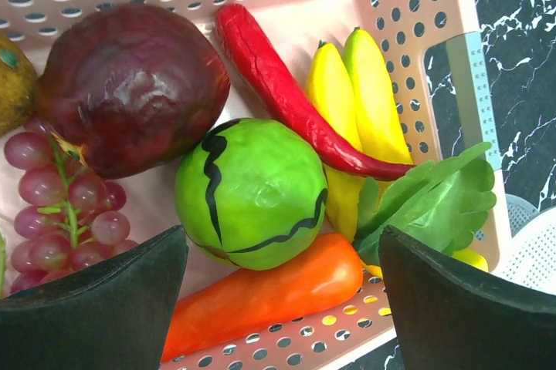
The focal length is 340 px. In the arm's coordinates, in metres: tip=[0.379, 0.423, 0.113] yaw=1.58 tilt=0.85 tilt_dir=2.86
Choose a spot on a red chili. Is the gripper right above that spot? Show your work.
Red chili: pixel (283, 85)
Going straight down, the gripper lands at: (279, 229)
Gap right in the image: about 0.014 m
Gap up in the image: about 0.073 m
Image right, in the arm's axes = (cos(yaw), sin(yaw)) = (cos(1.58), sin(1.58)) = (-0.009, 1.000)
Image up, in the arm's axes = (-sin(yaw), cos(yaw)) = (-1.000, -0.009)
Move = gap right * image right + gap up * image up = 0.014 * (-0.009, 1.000) + 0.073 * (-1.000, -0.009) = (-0.073, 0.013) m
Target = tip + move = (0.379, 0.423) + (-0.073, 0.013) = (0.306, 0.436) m
Distance to move = sqrt((-0.073)^2 + 0.013^2) = 0.074 m
Lined up (within 0.02 m)? 0.074 >= 0.02, so no
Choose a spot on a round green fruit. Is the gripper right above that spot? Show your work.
Round green fruit: pixel (252, 189)
Going straight down, the gripper lands at: (279, 229)
Gap right in the image: about -0.013 m
Gap up in the image: about 0.018 m
Image right, in the arm's axes = (cos(yaw), sin(yaw)) = (cos(1.58), sin(1.58)) = (-0.009, 1.000)
Image up, in the arm's axes = (-sin(yaw), cos(yaw)) = (-1.000, -0.009)
Move = gap right * image right + gap up * image up = -0.013 * (-0.009, 1.000) + 0.018 * (-1.000, -0.009) = (-0.018, -0.013) m
Target = tip + move = (0.379, 0.423) + (-0.018, -0.013) = (0.361, 0.410) m
Distance to move = sqrt((-0.018)^2 + (-0.013)^2) = 0.022 m
Lined up (within 0.02 m)? 0.022 >= 0.02, so no
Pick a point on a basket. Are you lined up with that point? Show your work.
Basket: pixel (422, 46)
Going straight down, the gripper lands at: (279, 229)
Gap right in the image: about 0.100 m
Gap up in the image: about 0.101 m
Image right, in the arm's axes = (cos(yaw), sin(yaw)) = (cos(1.58), sin(1.58)) = (-0.009, 1.000)
Image up, in the arm's axes = (-sin(yaw), cos(yaw)) = (-1.000, -0.009)
Move = gap right * image right + gap up * image up = 0.100 * (-0.009, 1.000) + 0.101 * (-1.000, -0.009) = (-0.102, 0.099) m
Target = tip + move = (0.379, 0.423) + (-0.102, 0.099) = (0.277, 0.522) m
Distance to move = sqrt((-0.102)^2 + 0.099^2) = 0.142 m
Lined up (within 0.02 m)? 0.142 >= 0.02, so no
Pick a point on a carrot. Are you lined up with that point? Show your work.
Carrot: pixel (267, 296)
Going straight down, the gripper lands at: (279, 229)
Gap right in the image: about 0.004 m
Gap up in the image: about -0.044 m
Image right, in the arm's axes = (cos(yaw), sin(yaw)) = (cos(1.58), sin(1.58)) = (-0.009, 1.000)
Image up, in the arm's axes = (-sin(yaw), cos(yaw)) = (-1.000, -0.009)
Move = gap right * image right + gap up * image up = 0.004 * (-0.009, 1.000) + (-0.044) * (-1.000, -0.009) = (0.044, 0.004) m
Target = tip + move = (0.379, 0.423) + (0.044, 0.004) = (0.423, 0.427) m
Distance to move = sqrt(0.044^2 + 0.004^2) = 0.044 m
Lined up (within 0.02 m)? 0.044 >= 0.02, so no
